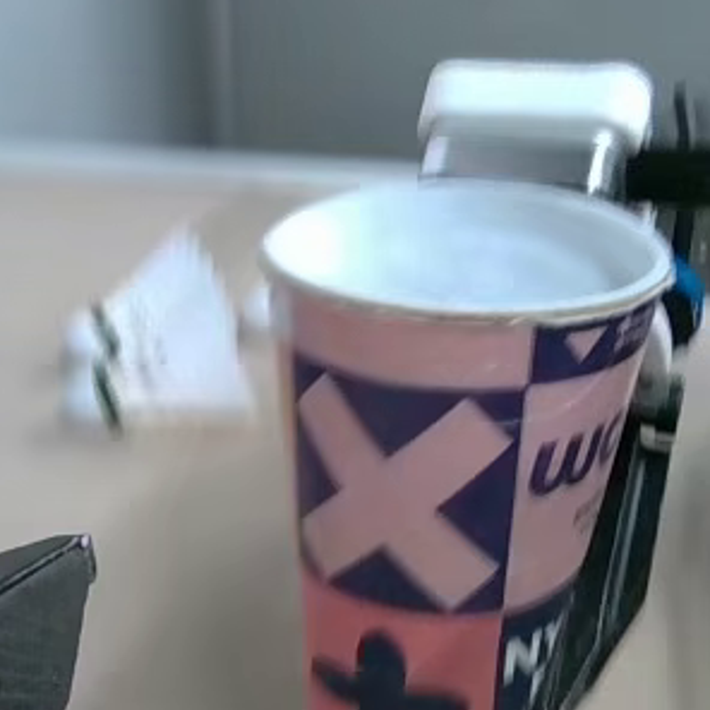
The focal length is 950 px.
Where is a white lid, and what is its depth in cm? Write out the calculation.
Location: (473, 250)
Endpoints: (264, 243), (670, 254)
Size in pixels = √((670 − 264)² + (254 − 243)²) = 406 px
True size ≈ 6.7 cm
Depth = focal length × true size / size in pixels = 950 × 6.7 / 406 = 15.7 cm
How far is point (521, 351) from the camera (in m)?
0.141
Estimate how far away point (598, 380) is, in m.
0.150
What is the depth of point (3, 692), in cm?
7.7
